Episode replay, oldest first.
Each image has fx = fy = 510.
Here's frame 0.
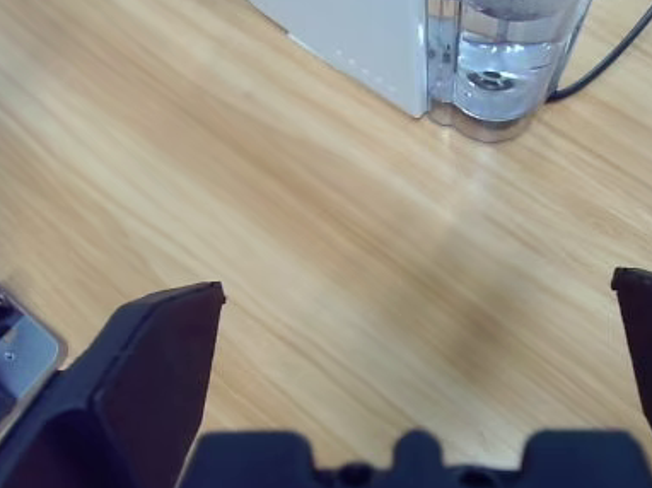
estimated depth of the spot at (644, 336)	10 cm.
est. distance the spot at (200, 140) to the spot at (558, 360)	30 cm.
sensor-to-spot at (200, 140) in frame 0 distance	40 cm.
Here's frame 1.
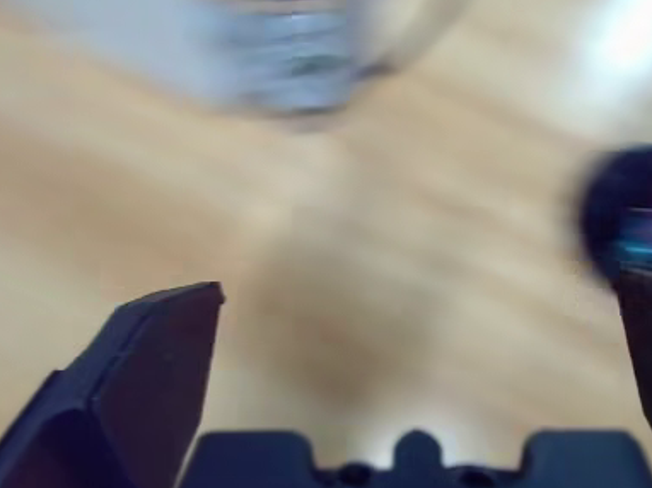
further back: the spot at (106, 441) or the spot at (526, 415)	The spot at (526, 415).
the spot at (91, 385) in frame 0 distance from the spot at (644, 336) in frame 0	11 cm.
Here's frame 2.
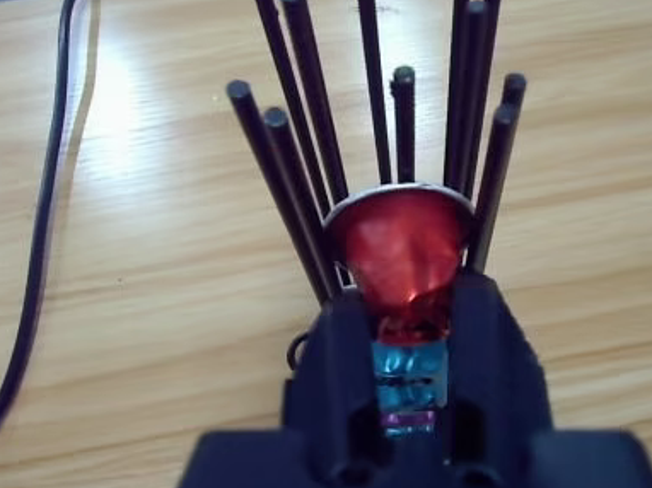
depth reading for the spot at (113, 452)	26 cm.
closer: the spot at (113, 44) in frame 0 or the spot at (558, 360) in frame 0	The spot at (558, 360) in frame 0.
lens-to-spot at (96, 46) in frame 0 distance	45 cm.
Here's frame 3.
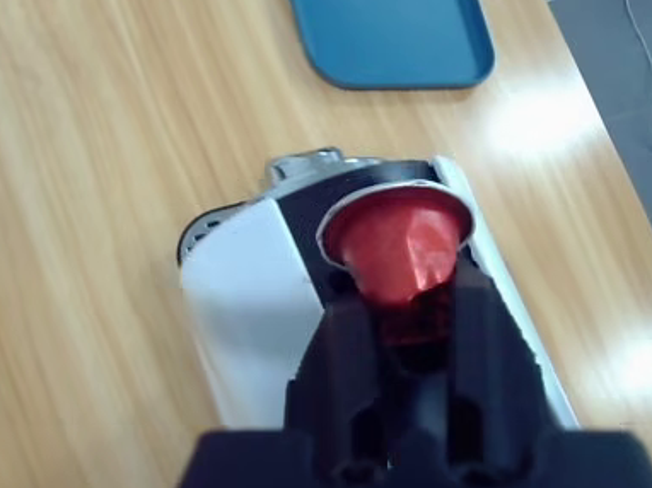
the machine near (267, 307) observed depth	14 cm.
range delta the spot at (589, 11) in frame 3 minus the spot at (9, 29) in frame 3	132 cm.
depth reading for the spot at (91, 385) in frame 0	8 cm.
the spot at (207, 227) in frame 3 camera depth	33 cm.
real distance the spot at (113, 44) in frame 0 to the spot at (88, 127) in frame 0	7 cm.
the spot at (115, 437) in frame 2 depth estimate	27 cm.
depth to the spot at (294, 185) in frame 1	34 cm.
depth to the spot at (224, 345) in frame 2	28 cm.
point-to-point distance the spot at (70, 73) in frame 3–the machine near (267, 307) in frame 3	31 cm.
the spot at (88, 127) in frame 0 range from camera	42 cm.
